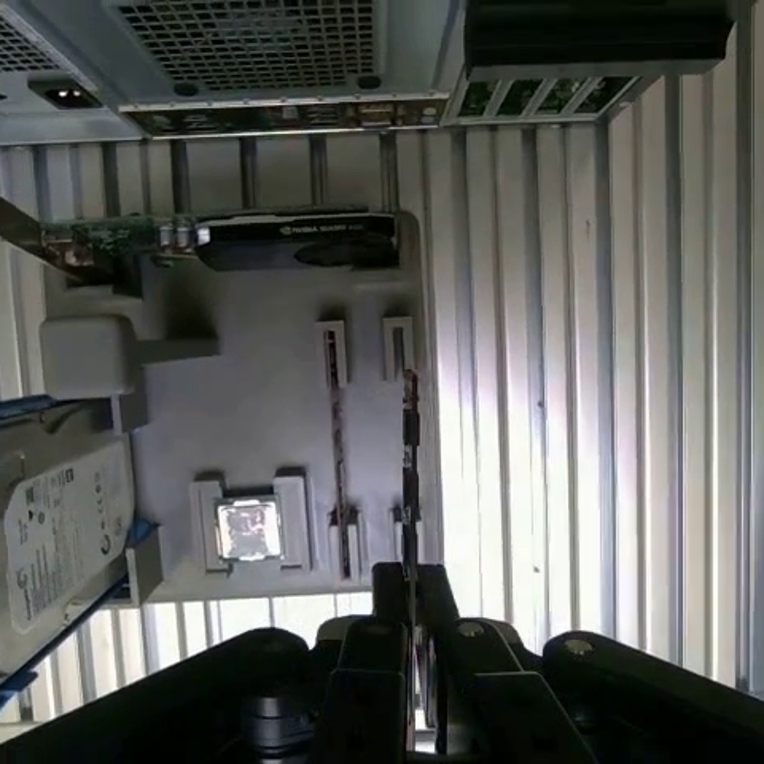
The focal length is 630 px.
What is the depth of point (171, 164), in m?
0.35
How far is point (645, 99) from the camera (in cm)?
34.3
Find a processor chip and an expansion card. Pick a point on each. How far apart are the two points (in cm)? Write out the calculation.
Processor chip: at (249, 530), depth ≈ 35.2 cm
Expansion card: at (287, 242), depth ≈ 27.8 cm
Gap in the image plane ≈ 14.7 cm
Depth gap = 35.2 - 27.8 = 7.4 cm
Straight-line distance = √(gap in the image plane² + depth gap²) = √(14.7² + 7.4²) = 16.5 cm
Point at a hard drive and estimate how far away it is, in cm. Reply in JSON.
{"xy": [32, 543], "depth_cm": 25.9}
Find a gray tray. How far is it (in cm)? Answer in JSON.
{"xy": [255, 414], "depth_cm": 35.6}
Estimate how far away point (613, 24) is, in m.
0.21
